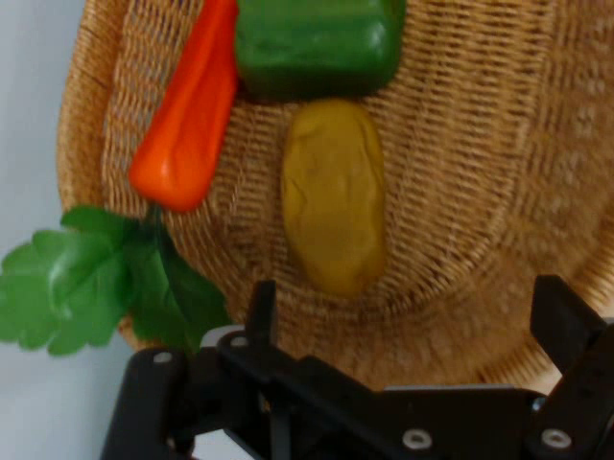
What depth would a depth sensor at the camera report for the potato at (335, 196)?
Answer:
Somewhere near 10.3 inches.
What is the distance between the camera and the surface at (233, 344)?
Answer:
Depth: 5.3 inches.
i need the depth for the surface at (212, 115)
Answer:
It's about 11.9 inches away.
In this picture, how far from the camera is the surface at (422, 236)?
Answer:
Somewhere near 11.8 inches.
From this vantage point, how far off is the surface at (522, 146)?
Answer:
Roughly 11.5 inches from the viewpoint.
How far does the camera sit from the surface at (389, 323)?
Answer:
11.7 inches.
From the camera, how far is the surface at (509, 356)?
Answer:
The depth is 11.0 inches.
